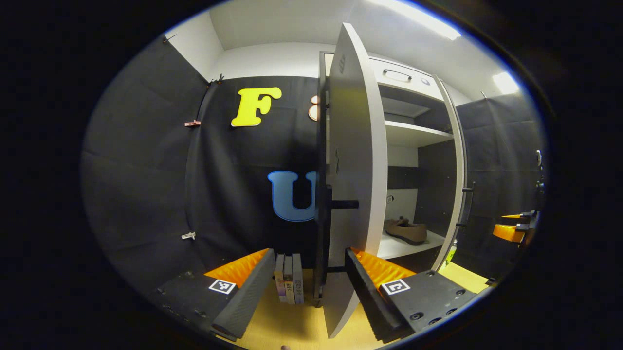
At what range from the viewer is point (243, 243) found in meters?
0.80

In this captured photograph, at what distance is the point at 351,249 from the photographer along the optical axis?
0.439 feet

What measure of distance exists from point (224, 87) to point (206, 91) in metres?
0.14

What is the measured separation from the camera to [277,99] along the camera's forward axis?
0.87 m

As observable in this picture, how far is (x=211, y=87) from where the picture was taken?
741mm

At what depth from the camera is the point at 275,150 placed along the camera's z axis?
867mm

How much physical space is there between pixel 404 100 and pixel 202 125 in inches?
41.92

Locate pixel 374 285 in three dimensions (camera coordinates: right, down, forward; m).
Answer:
(0.040, 0.078, 0.069)

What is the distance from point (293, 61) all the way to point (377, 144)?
127.7 centimetres

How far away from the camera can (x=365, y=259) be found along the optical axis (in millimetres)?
109

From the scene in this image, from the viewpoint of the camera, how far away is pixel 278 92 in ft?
2.87

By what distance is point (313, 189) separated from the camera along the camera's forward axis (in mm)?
878

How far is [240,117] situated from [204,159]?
0.35m

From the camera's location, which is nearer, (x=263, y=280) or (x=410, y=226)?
(x=263, y=280)

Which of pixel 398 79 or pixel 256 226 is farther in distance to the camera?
pixel 256 226

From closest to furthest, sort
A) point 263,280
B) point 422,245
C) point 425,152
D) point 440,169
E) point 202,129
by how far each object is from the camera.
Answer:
point 263,280 < point 422,245 < point 440,169 < point 425,152 < point 202,129

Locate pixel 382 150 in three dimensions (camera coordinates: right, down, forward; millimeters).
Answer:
(63, -26, 124)

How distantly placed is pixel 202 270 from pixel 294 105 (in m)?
1.31

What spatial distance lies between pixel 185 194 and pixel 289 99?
89.9 centimetres

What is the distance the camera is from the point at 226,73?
79.3 cm

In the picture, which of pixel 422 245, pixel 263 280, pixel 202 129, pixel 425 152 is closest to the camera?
pixel 263 280

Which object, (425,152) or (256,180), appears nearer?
(425,152)

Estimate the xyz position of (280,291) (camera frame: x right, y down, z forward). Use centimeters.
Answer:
(-11.5, 49.0, 42.5)
